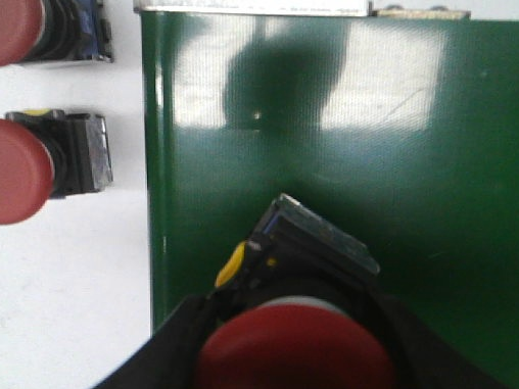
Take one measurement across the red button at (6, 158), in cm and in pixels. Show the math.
Physical size ≈ 3.5 cm
Opposite edges: (6, 120), (6, 223)
Size in the image = 223 - 120 = 103 px
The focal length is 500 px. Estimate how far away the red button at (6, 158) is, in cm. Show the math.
Depth = focal length · physical size / size in the image = 500 · 3.5 / 103 = 17.0 cm
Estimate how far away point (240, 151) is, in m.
0.177
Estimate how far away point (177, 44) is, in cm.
16.9
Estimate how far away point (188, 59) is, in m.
0.170
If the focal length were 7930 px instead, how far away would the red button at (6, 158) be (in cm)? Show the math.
Depth = focal length · physical size / size in the image = 7930 · 3.5 / 103 = 269.5 cm
